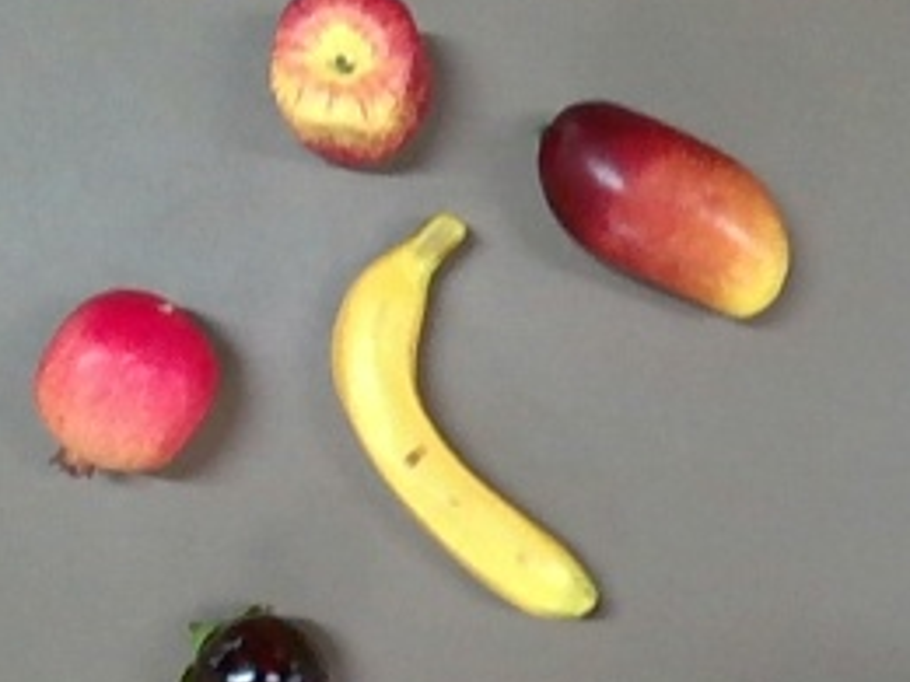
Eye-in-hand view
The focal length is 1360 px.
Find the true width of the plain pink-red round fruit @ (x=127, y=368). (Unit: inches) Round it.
3 in wide.
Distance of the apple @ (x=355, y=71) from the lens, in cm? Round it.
Depth: 56 cm.
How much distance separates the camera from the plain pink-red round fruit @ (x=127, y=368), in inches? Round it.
Around 22 in.
